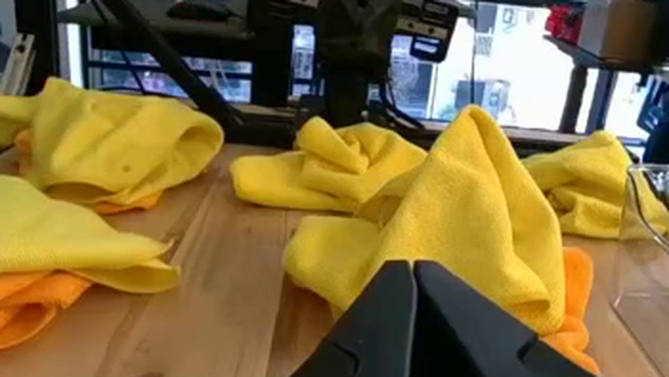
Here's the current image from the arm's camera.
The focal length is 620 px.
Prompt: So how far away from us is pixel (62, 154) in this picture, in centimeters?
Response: Approximately 52.9cm.

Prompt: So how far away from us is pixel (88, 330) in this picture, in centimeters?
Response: Approximately 39.8cm.

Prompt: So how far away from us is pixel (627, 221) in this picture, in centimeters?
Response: Approximately 59.0cm.

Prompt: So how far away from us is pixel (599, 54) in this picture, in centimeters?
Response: Approximately 232.5cm.

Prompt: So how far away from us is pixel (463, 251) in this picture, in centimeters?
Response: Approximately 38.8cm.

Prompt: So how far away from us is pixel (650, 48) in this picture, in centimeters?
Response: Approximately 224.4cm.

